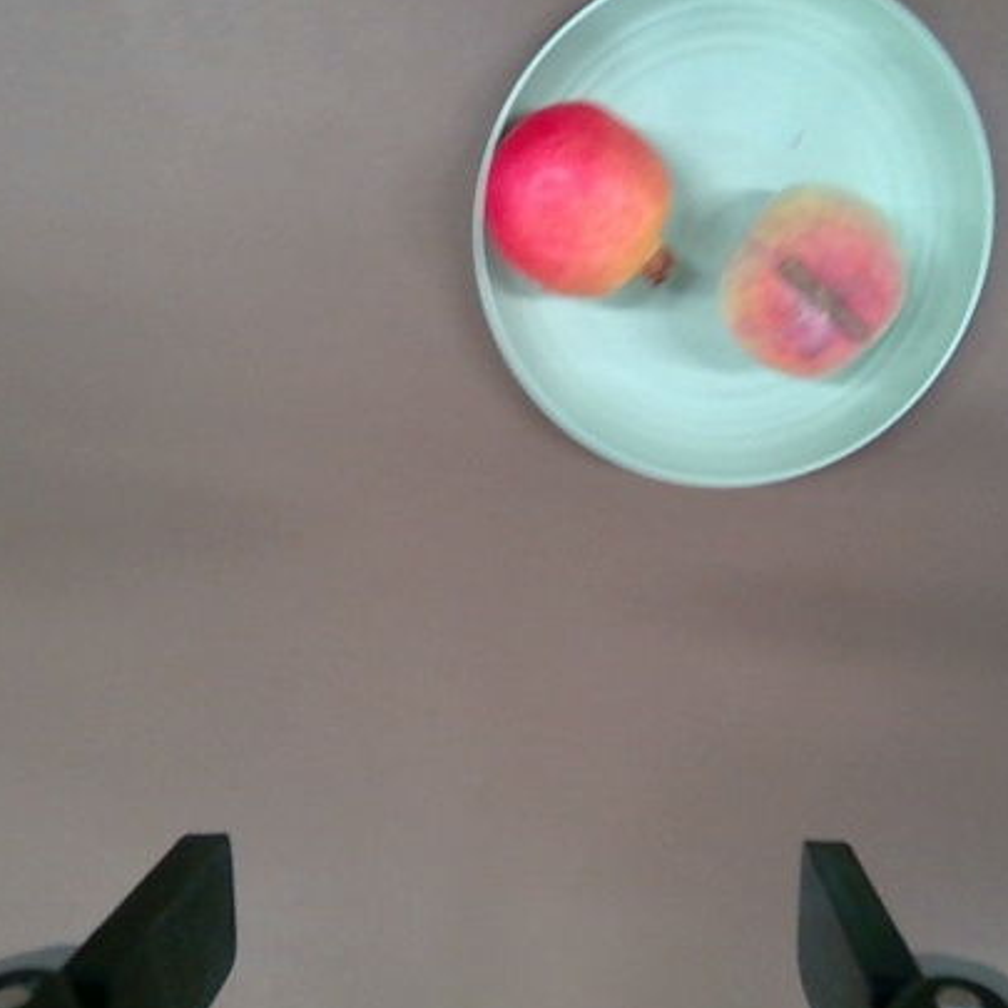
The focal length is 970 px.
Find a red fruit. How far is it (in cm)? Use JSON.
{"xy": [578, 185], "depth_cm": 37.1}
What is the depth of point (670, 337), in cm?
45.7
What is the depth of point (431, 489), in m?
0.495
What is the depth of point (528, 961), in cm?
58.9
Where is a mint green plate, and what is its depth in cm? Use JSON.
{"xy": [772, 73], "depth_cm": 41.8}
